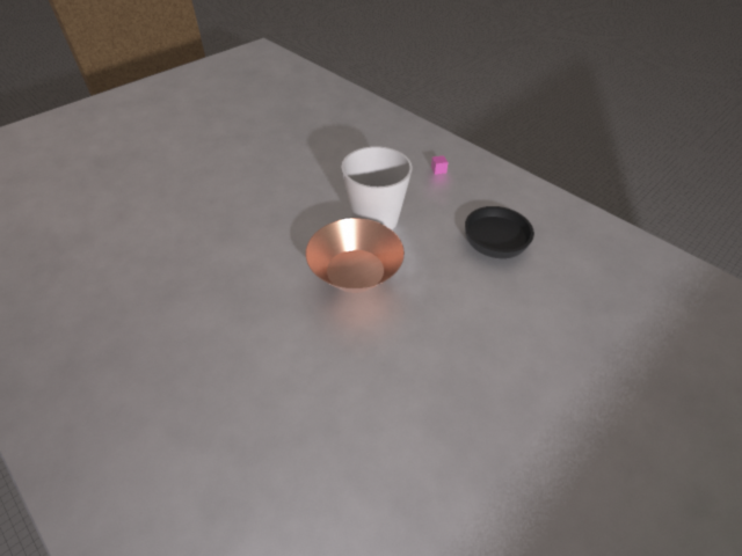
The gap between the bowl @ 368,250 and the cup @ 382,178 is 1 cm.
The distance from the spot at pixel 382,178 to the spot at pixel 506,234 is 19 cm.
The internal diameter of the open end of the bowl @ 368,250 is 12 cm.
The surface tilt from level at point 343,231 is 56°.
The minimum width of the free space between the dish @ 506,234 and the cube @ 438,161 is 11 cm.
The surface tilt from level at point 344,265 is 0°.
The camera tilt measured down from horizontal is 48°.
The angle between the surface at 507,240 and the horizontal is 0°.
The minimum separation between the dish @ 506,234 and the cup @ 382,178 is 9 cm.
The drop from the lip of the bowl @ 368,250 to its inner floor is 3 cm.
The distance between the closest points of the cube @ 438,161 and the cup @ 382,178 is 11 cm.
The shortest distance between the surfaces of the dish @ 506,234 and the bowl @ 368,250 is 10 cm.
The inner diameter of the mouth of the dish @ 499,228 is 8 cm.
